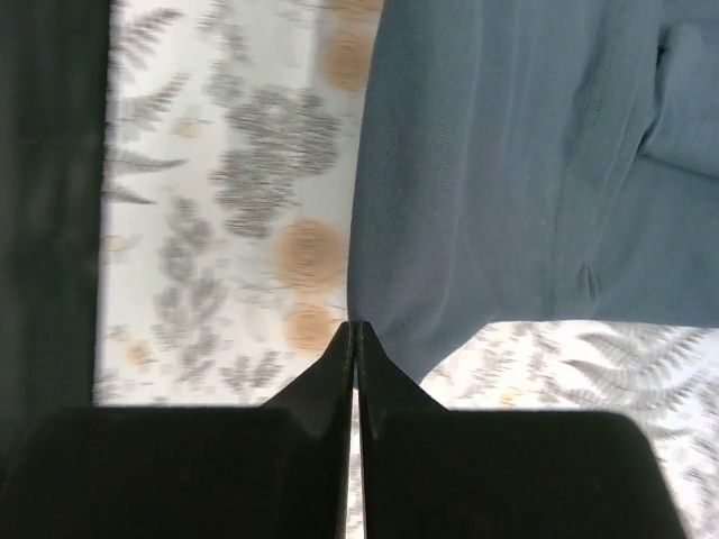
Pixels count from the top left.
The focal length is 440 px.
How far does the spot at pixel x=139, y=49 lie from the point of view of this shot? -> 219 millimetres
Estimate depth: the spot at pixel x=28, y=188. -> 225 millimetres
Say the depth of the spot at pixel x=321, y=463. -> 49 millimetres
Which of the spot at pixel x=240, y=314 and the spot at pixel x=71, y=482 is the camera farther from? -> the spot at pixel x=240, y=314
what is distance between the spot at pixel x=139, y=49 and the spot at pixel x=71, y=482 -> 244 millimetres
